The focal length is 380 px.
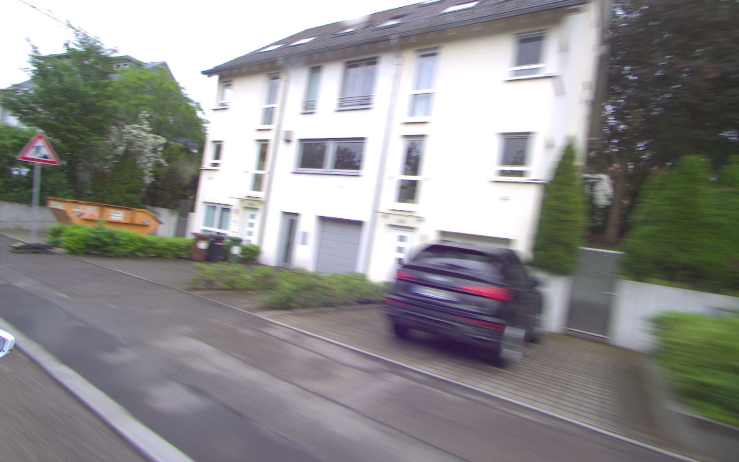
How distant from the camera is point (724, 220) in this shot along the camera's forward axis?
7.89 meters

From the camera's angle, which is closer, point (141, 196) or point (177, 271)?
point (177, 271)

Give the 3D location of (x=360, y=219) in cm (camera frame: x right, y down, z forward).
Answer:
(-38, -72, 1302)

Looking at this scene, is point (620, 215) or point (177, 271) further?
point (620, 215)

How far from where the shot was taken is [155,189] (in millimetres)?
20501

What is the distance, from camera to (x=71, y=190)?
17.9 m

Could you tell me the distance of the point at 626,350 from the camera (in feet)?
28.2

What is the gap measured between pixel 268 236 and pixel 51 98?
1106 cm

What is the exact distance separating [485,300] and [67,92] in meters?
19.0

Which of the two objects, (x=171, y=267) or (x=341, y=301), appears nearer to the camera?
(x=341, y=301)

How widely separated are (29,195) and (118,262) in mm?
9085

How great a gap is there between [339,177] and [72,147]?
42.0 ft

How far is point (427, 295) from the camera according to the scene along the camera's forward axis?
5.02 m

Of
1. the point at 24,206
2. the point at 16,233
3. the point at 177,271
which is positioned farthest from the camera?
the point at 24,206

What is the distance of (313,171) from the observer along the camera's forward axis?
14516 mm

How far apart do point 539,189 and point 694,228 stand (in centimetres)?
329

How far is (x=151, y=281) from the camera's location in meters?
7.81

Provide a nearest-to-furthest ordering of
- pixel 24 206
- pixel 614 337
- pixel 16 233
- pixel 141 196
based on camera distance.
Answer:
pixel 614 337 → pixel 16 233 → pixel 24 206 → pixel 141 196

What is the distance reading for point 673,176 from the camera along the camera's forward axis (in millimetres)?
8694

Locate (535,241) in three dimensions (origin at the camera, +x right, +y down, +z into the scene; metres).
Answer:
(4.19, -0.01, 9.72)

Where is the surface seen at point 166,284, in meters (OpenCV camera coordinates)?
(-4.15, 0.84, 7.68)

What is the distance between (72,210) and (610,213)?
1185 inches

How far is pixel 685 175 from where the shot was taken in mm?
8355
